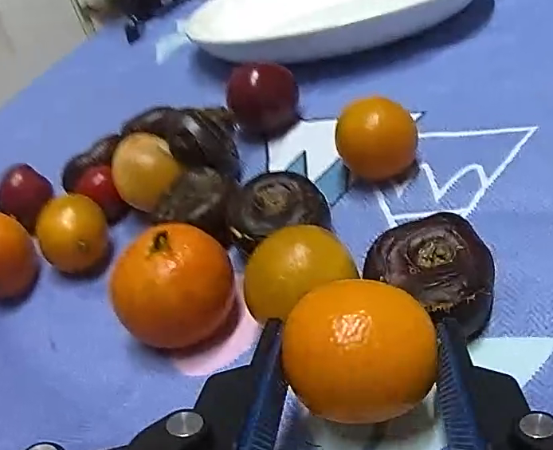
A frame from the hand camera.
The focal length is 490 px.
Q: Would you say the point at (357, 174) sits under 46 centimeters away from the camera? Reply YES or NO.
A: YES
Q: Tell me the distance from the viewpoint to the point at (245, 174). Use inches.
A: 9.8 inches
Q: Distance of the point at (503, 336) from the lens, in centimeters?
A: 13.2 centimeters
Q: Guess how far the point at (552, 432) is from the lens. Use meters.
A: 0.066 meters
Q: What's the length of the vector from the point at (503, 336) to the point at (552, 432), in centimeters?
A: 7.0 centimeters
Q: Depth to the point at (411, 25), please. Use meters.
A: 0.282 meters
